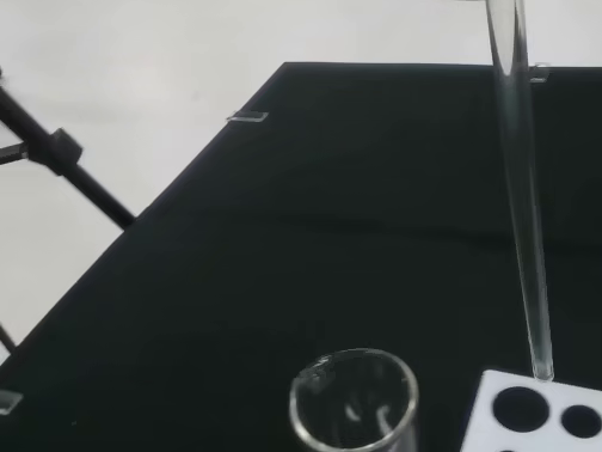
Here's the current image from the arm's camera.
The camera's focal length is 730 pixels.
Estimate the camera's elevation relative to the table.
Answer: 16.0 inches
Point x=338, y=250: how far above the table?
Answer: 0.0 inches
